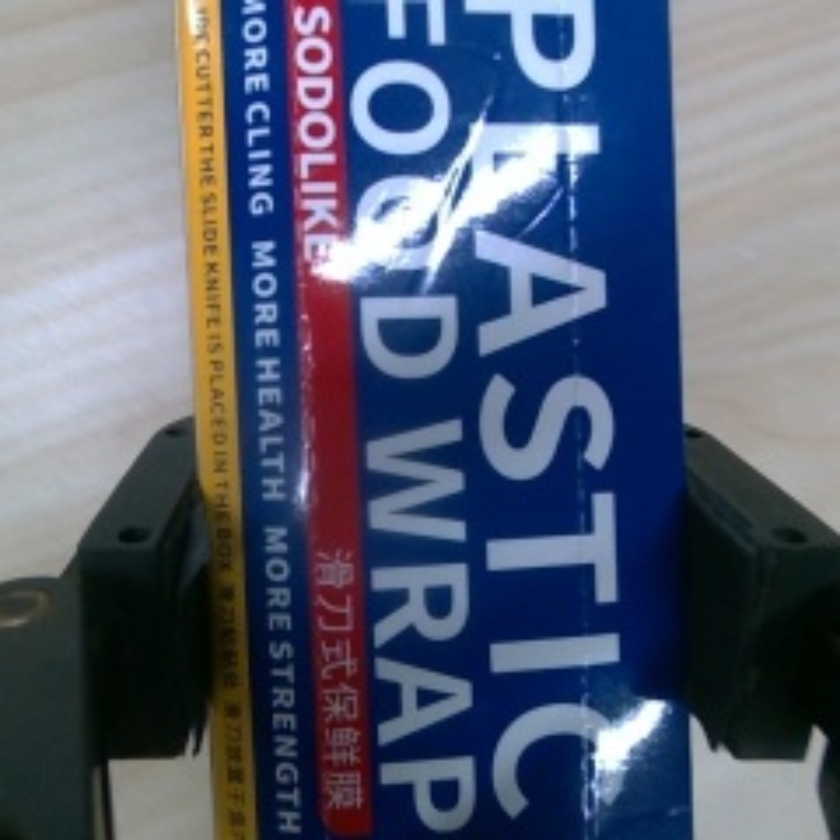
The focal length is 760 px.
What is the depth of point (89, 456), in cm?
12.6
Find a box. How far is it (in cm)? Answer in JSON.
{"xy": [428, 141], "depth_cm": 8.0}
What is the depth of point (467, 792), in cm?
8.1
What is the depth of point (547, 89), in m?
0.081
